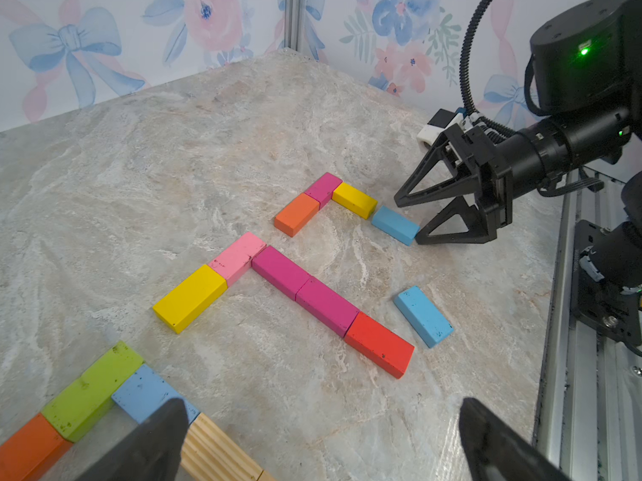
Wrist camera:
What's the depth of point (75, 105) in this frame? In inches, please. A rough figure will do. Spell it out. nineteen inches
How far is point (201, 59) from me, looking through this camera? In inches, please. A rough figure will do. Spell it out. twenty-four inches
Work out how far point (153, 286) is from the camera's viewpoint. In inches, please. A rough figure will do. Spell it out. eleven inches
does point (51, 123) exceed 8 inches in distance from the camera yes
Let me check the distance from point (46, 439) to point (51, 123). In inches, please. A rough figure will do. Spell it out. seventeen inches
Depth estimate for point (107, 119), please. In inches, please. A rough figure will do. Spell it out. eighteen inches
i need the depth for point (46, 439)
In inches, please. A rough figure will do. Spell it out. seven inches
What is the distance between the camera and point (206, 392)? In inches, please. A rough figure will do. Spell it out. nine inches
